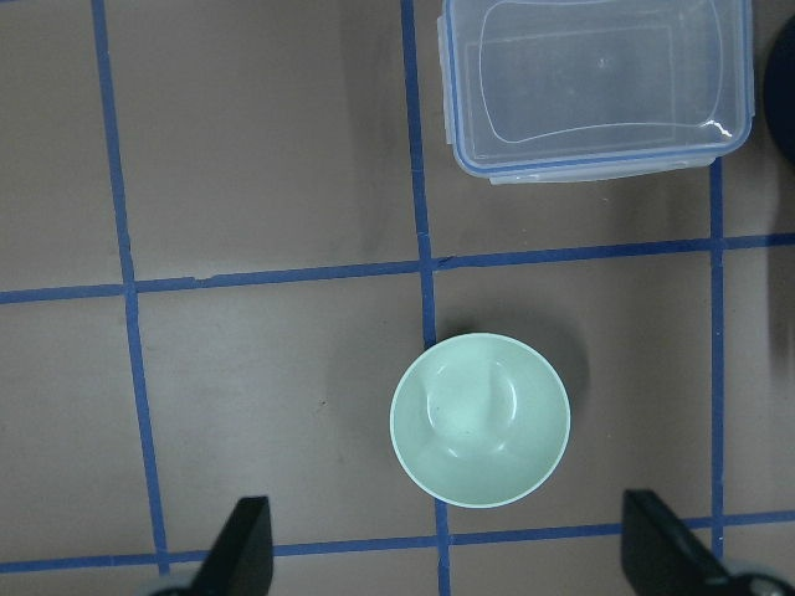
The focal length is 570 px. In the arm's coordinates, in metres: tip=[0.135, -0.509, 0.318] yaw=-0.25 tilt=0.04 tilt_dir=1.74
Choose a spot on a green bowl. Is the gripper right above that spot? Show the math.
Green bowl: pixel (478, 416)
Going straight down, the gripper lands at: (424, 356)
Offset right in the image ≈ 0.046 m
Offset up in the image ≈ -0.058 m
Image right, in the arm's axes = (cos(yaw), sin(yaw)) = (cos(-0.25), sin(-0.25)) = (0.969, -0.247)
Image up, in the arm's axes = (-sin(yaw), cos(yaw)) = (0.247, 0.969)
Move = offset right × image right + offset up × image up = 0.046 × (0.969, -0.247) + (-0.058) × (0.247, 0.969) = (0.030, -0.068) m
Goal = tip + move = (0.135, -0.509) + (0.030, -0.068) = (0.165, -0.577) m
Length of the move = √(0.030² + (-0.068)²) = 0.074 m
Lined up (within 0.02 m)? 0.074 ≥ 0.02, so no
